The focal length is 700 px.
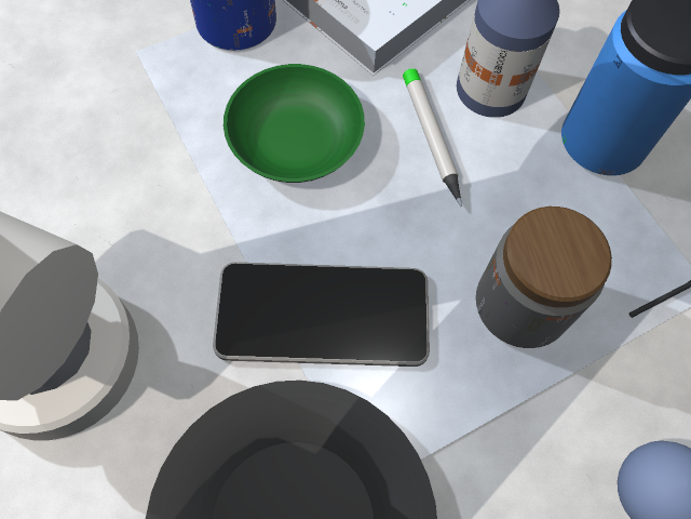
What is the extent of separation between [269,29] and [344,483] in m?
0.40

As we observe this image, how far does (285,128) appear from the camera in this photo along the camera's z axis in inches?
23.52

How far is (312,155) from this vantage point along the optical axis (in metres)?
0.59

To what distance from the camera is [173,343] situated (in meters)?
0.52

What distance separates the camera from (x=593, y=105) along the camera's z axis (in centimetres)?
53.4

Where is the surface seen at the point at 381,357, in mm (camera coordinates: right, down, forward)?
(26, 71, 513)

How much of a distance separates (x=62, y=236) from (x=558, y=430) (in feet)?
1.33

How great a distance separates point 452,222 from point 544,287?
14.1cm

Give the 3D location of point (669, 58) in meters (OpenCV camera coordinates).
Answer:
(0.212, -0.131, 0.461)

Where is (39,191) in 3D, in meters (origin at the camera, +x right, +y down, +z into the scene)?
(-0.249, -0.055, 0.574)

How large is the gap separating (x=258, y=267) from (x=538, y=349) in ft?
0.72

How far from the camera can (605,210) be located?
1.892 feet

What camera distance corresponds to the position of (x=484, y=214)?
57.2 cm

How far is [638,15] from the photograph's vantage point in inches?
18.66

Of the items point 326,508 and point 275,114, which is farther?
point 275,114

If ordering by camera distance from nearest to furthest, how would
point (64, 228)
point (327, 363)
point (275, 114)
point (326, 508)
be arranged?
point (326, 508)
point (327, 363)
point (64, 228)
point (275, 114)

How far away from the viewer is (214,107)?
23.99 inches

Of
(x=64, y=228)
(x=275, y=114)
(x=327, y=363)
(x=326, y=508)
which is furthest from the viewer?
(x=275, y=114)

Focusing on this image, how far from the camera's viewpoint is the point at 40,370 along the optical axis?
39.8cm

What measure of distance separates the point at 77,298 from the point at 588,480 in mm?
360

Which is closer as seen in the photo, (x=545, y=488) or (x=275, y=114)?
(x=545, y=488)

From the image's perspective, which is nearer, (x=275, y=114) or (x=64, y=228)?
(x=64, y=228)

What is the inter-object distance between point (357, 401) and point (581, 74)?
36.5cm
